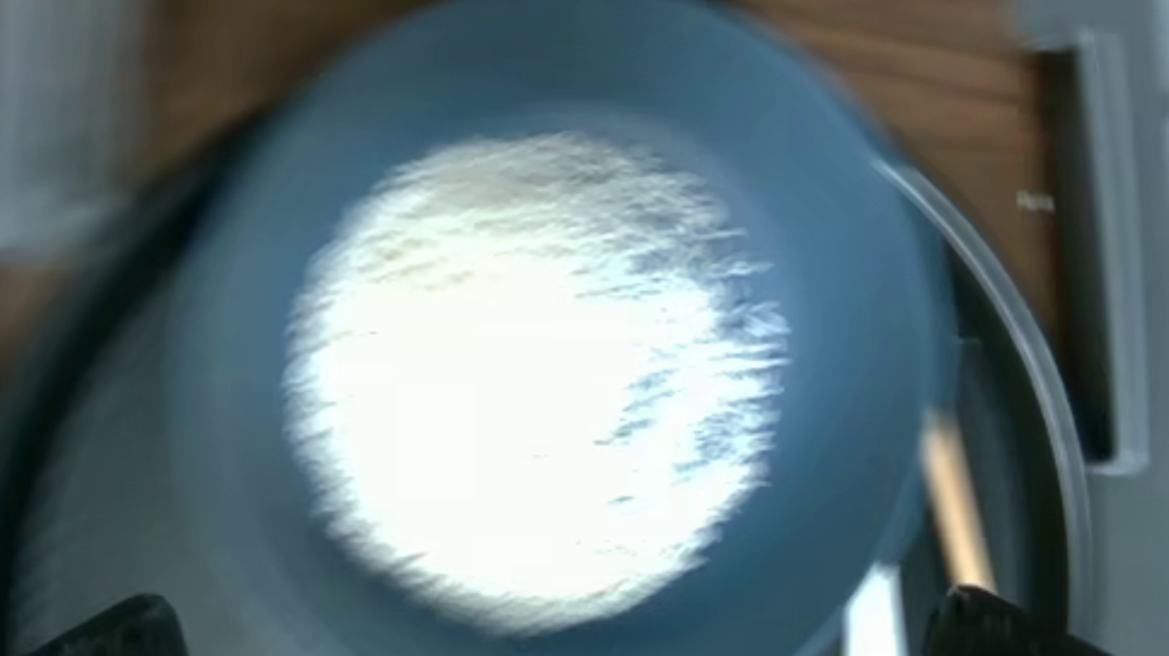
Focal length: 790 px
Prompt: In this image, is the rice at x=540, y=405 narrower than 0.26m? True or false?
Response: True.

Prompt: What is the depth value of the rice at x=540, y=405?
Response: About 246mm.

